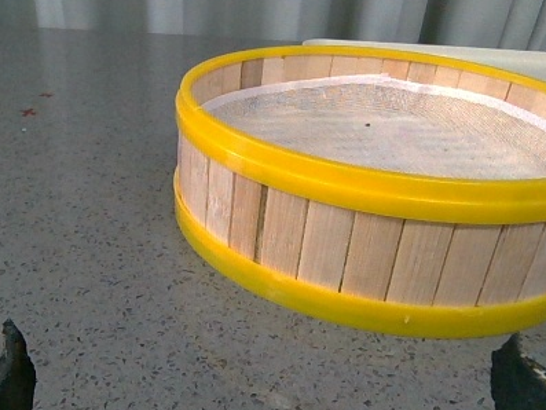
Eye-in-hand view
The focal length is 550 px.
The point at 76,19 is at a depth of 72.1 cm.
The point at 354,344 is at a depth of 21.6 cm.
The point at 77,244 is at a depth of 25.9 cm.
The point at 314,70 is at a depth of 38.7 cm.
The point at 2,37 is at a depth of 67.5 cm.
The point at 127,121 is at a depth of 42.2 cm.
